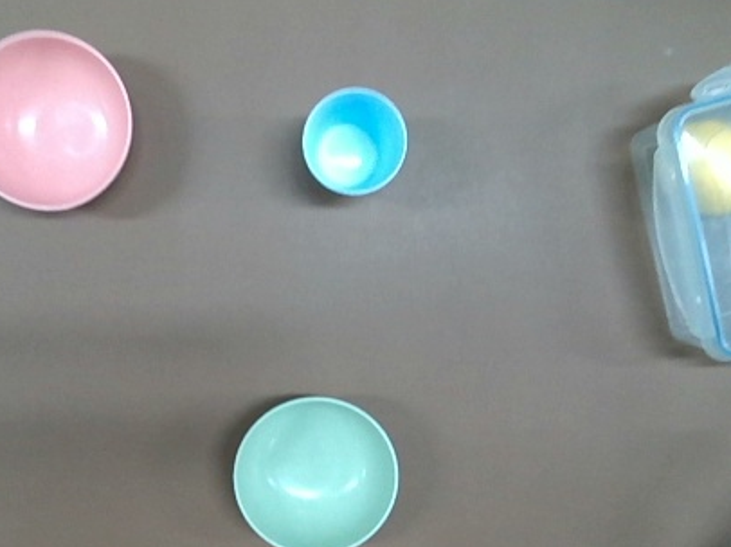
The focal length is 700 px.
<question>What distance is point (128, 17) from the camera at? I need it in mm.</question>
<answer>574</answer>
<question>what is distance of point (487, 429) to the camera
I need it in mm.</question>
<answer>618</answer>
<question>How far off is point (261, 9) from whoever took this picture? I need it in mm.</question>
<answer>585</answer>
<question>Tell me how far into the scene point (312, 533) sits, measured from the camera. I need it in mm.</question>
<answer>579</answer>
<question>What's the distance to point (499, 240) from the camera position? I need it in mm.</question>
<answer>612</answer>
<question>If I'm looking through this camera, how far away is point (56, 313)? I need it in mm.</question>
<answer>577</answer>
<question>How far is point (206, 447) from me, looking through this camera? I need it in mm.</question>
<answer>595</answer>
<question>Distance between point (206, 447) and point (56, 313) please
I need it in mm.</question>
<answer>174</answer>
